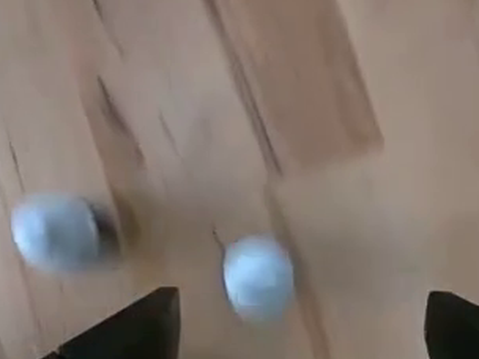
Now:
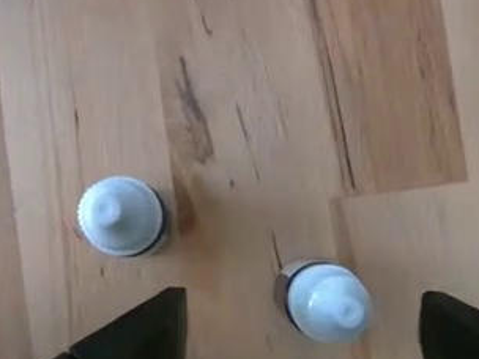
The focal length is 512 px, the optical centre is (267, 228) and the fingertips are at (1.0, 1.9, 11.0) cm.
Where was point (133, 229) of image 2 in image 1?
[81, 245]
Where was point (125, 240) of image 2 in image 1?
[76, 256]
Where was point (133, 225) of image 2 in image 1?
[80, 242]
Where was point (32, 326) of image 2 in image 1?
[4, 344]
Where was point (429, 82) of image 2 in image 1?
[333, 62]
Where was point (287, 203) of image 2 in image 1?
[221, 196]
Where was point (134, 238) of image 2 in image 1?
[84, 253]
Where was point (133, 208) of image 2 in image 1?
[77, 227]
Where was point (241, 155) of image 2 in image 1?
[170, 158]
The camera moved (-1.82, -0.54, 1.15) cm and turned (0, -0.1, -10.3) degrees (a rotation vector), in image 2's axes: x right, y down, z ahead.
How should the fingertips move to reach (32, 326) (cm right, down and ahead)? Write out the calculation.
In image 1: (4, 344)
Lens distortion: small
Corrected for the turn = (4, 344) rotated by (0, 0.1, 10.3) degrees = (-11, 295)
Shift in x = -11 - 32 = -43 px
Pixels from centre = -11 - 267 = -278 px
Depth = (focal length * move right - pixels from centre * move ahead) / shift = (512 * (-1.82) - (-278) * 1.15) / (-43) = (-931.84 - (-319.7)) / (-43) = -612.14 / (-43) = 14.2 cm
Right of the camera = (x - centre x) * depth / focal length = (32 - 267) * 14.2 / 512 = -6.5 cm
Down from the camera = (y - centre y) * depth / focal length = (326 - 228) * 14.2 / 512 = 2.7 cm
From the fingertips = (right, down, depth) - fingertips = (-6.5, 2.7, 14.2) - (1.0, 1.9, 11.0) = (-7.5, 0.8, 3.2) cm
Between the fingers? no
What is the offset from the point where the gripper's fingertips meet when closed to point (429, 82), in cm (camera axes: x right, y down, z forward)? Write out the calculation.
In image 1: (333, 62)
Lens distortion: small
Corrected for the turn = (333, 62) rotated by (0, 0.1, 10.3) degrees = (363, 77)
Shift in x = 363 - 429 = -66 px
Pixels from centre = 363 - 267 = 96 px
Depth = (focal length * move right - pixels from centre * move ahead) / shift = (512 * (-1.82) - 96 * 1.15) / (-66) = (-931.84 - 110.4) / (-66) = -1042.24 / (-66) = 15.8 cm
Right of the camera = (x - centre x) * depth / focal length = (429 - 267) * 15.8 / 512 = 5.0 cm
Down from the camera = (y - centre y) * depth / focal length = (82 - 228) * 15.8 / 512 = -4.5 cm
From the fingertips = (right, down, depth) - fingertips = (5.0, -4.5, 15.8) - (1.0, 1.9, 11.0) = (4.0, -6.4, 4.8) cm
Between the fingers? no
